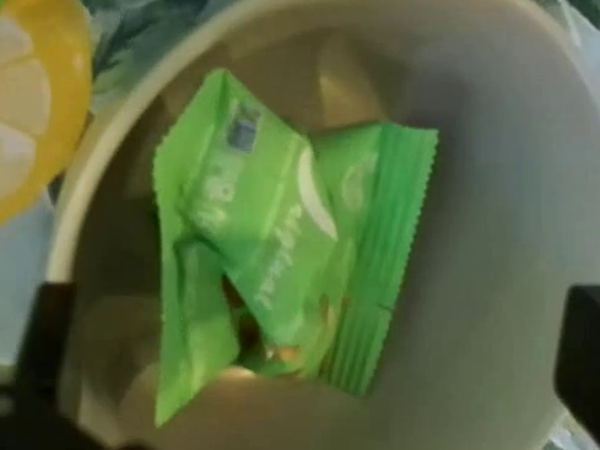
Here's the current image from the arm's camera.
Question: Which is further off, the white bowl near column 511, row 226 or the spot at column 250, row 38? Return JSON.
Answer: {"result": "white bowl near column 511, row 226"}

Question: Quick one: depth of the spot at column 487, row 113 (cm)? Return JSON.
Answer: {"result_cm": 24.2}

Question: Has the spot at column 444, row 282 got more than 40cm of space between it and the camera? Return JSON.
Answer: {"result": false}

Question: If you measured straight from the spot at column 237, row 173 to the white bowl near column 511, row 226 with a ruler, what would you get (cm)? Return JSON.
Answer: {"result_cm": 8.8}

